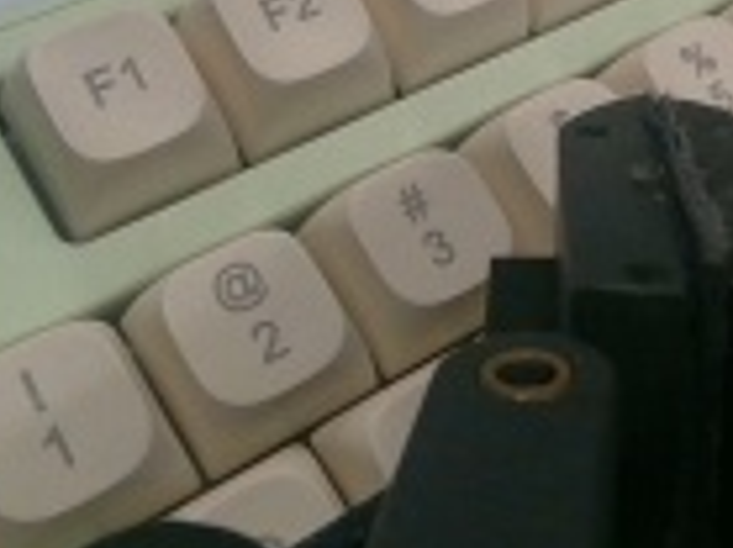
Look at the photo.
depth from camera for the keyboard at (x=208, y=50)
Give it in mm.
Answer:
116
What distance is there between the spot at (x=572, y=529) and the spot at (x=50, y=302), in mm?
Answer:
66
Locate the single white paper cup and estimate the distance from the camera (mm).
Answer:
not found
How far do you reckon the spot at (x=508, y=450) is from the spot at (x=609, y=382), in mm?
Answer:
9
